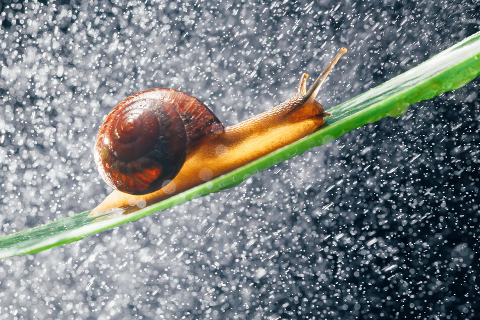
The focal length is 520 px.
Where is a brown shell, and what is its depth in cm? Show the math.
Pixel: (150, 139)
Edges: (101, 174), (202, 102)
Span in pixels = sqrt((202 - 101)**2 + (174 - 102)**2) = 124 px
Physical span ~ 2.0 cm
Distance from the camera = focal length * physical span / span in pixels = 520 * 2.0 / 124 = 8.4 cm
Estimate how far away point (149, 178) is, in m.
0.083
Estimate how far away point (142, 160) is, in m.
0.083
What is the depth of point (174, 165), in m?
0.085
